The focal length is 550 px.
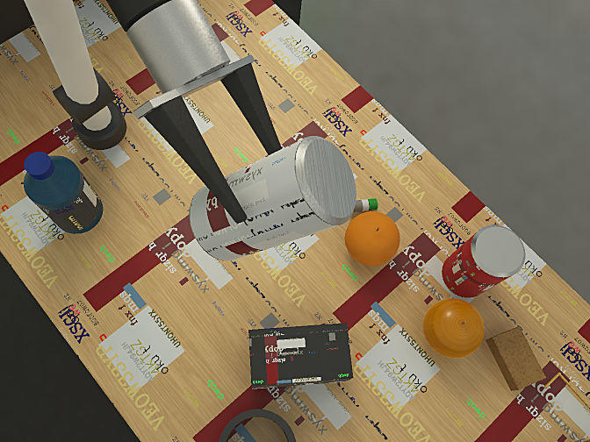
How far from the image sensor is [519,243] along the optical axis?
664 millimetres

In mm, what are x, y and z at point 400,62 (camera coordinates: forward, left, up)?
(1271, -244, 366)

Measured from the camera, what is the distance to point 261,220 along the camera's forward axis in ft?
1.278

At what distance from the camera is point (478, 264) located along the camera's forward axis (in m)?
0.655

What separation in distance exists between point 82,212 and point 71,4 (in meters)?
0.281

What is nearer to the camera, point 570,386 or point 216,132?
point 570,386

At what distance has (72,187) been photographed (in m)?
0.666

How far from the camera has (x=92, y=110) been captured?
0.723 m

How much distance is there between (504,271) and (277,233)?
368 mm

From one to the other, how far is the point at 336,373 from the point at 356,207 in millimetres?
242

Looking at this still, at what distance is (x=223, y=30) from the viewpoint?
89.4 centimetres

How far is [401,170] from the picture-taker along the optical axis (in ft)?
2.707

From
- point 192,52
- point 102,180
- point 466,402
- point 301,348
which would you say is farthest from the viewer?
point 102,180

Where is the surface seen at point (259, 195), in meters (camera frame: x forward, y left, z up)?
(0.384, 0.025, 0.018)

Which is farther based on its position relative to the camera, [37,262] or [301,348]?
[37,262]

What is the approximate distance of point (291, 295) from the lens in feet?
2.460

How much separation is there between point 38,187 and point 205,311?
0.260m
